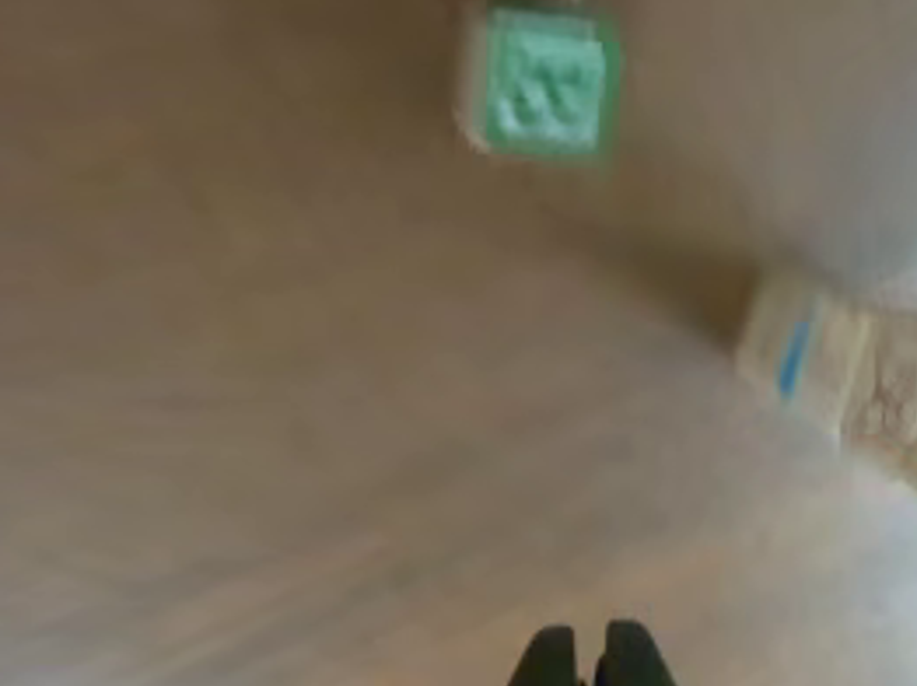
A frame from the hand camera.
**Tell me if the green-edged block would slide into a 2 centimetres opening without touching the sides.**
no

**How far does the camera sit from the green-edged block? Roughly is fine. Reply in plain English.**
25 centimetres from the camera.

